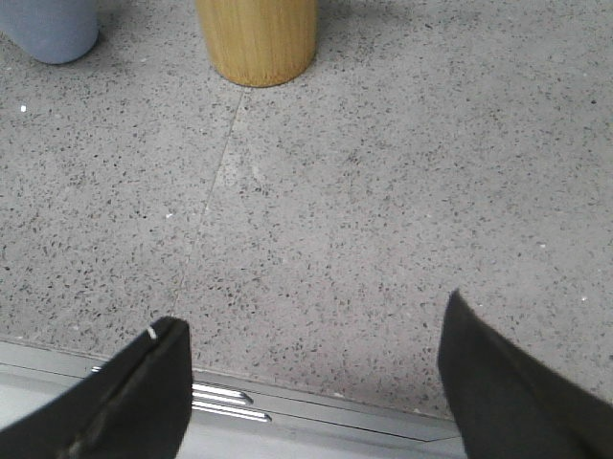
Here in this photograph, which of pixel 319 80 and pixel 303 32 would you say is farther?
pixel 319 80

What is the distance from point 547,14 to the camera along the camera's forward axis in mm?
362

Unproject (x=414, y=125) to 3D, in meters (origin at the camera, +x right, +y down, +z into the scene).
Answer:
(0.074, -0.062, 0.316)

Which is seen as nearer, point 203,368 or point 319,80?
point 203,368

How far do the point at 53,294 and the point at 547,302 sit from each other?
0.273 metres

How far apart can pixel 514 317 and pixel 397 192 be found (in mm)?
96

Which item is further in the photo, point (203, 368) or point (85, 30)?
point (85, 30)

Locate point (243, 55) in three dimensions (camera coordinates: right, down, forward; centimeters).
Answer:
(-3.9, -10.6, 30.9)

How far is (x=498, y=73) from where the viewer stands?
0.336 metres

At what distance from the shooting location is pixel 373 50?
0.349 m

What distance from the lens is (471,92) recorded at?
1.076 ft

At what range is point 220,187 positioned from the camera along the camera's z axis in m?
0.297

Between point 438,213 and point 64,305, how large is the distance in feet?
0.724

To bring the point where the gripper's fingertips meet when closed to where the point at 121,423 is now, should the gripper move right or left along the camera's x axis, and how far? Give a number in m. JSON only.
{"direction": "left", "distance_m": 0.033}

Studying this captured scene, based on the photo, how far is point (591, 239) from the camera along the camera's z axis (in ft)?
0.900

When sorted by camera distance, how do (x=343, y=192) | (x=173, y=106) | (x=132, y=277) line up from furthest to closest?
(x=173, y=106), (x=343, y=192), (x=132, y=277)

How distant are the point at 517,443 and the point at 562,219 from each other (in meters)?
0.238

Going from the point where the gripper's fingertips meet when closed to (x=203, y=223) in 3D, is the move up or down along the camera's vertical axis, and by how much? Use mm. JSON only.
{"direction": "up", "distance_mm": 29}

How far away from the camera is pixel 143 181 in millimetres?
301

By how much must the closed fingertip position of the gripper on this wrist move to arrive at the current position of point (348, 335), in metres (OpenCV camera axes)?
(0.021, 0.030, 0.136)

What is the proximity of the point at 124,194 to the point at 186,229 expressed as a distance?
0.158ft

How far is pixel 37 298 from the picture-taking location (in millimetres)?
266

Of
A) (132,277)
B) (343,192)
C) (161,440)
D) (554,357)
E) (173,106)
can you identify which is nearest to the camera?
(161,440)

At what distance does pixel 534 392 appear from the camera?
0.076m

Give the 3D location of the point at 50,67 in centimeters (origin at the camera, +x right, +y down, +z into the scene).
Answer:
(-18.5, -11.1, 34.8)

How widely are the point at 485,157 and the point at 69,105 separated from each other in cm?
28.3

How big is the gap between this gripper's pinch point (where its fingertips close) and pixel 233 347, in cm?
14.5
